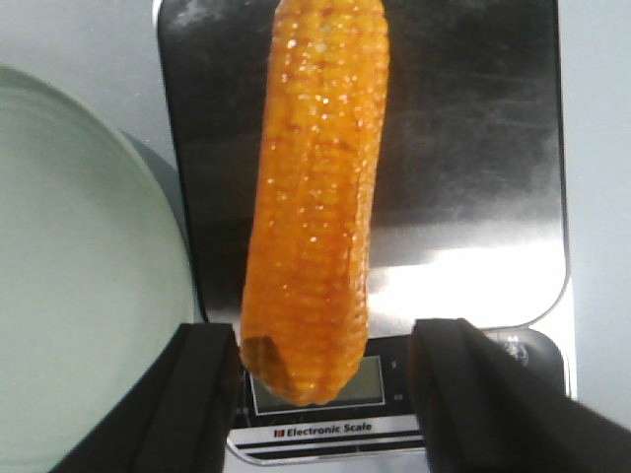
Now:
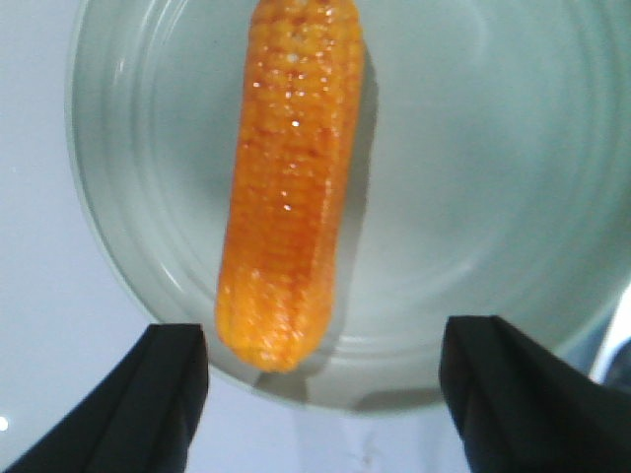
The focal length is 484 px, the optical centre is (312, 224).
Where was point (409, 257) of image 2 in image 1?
[72, 365]
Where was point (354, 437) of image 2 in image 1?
out of view
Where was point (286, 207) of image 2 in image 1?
moved
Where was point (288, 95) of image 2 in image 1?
moved
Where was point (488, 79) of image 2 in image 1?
[69, 224]
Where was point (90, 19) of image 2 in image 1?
out of view
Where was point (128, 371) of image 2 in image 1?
on the gripper
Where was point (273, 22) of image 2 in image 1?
moved
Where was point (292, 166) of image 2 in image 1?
moved
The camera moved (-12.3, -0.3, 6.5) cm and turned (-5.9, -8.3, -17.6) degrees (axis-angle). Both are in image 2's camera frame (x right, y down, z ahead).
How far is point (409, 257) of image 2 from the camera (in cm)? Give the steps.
In image 1: (72, 365)
Lens distortion: small
Corrected for the turn = (72, 365) rotated by (5.9, 8.3, 17.6) degrees = (135, 244)
Parallax in x = 135 - 409 = -274 px
Pixels from centre = 135 - 312 = -177 px
Depth = (focal length * move right - pixels from centre * move ahead) / parallax = (484 * (-12.3) - (-177) * 6.5) / (-274) = (-5953.2 - (-1150.5)) / (-274) = -4802.7 / (-274) = 17.5 cm
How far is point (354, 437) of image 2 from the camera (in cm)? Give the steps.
In image 1: out of view, so can't triangulate
Estimated depth: about 20.8 cm
